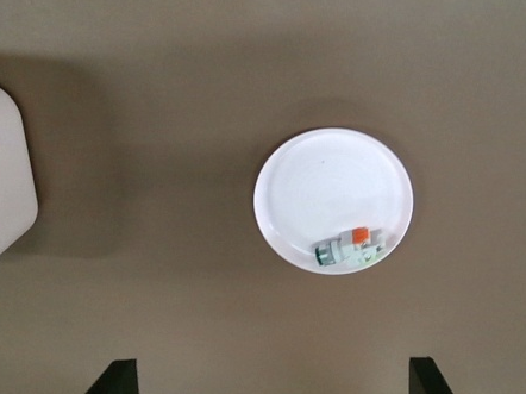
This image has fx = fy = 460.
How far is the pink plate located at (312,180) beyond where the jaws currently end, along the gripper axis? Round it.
Approx. 15 in.

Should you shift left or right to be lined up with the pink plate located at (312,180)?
Right, I think.

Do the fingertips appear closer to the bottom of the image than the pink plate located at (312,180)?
Yes.

